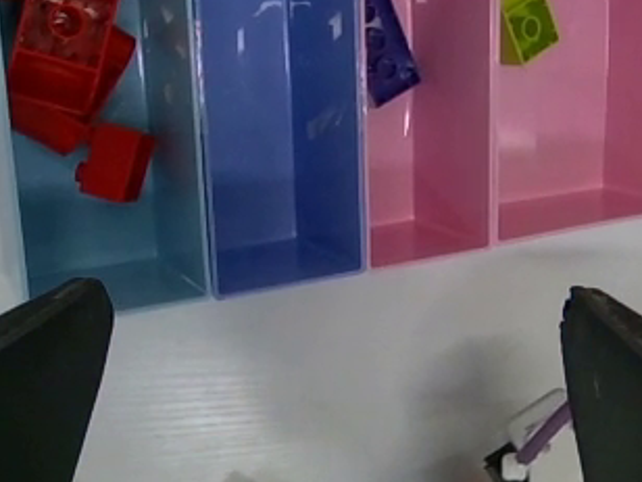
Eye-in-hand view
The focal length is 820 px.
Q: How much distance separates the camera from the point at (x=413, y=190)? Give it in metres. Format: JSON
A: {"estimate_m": 0.465}
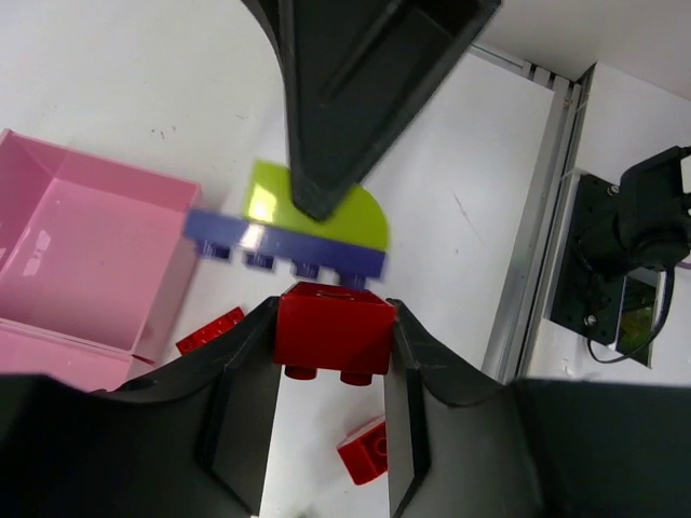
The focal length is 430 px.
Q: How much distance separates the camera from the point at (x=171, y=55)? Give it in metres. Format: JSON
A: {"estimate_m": 0.486}
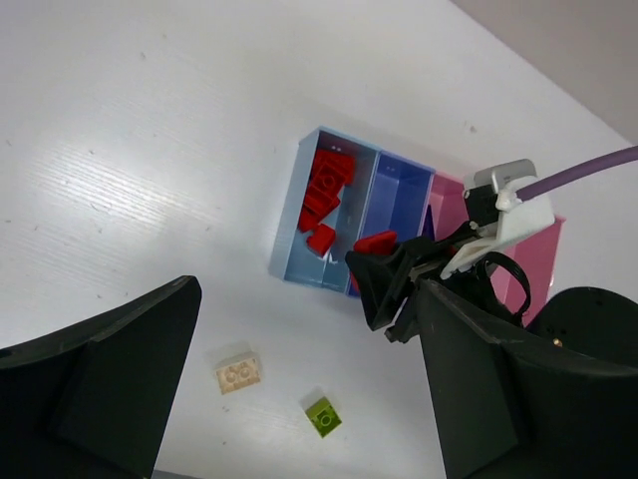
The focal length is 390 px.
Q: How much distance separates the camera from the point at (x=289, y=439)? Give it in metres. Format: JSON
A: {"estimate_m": 0.486}
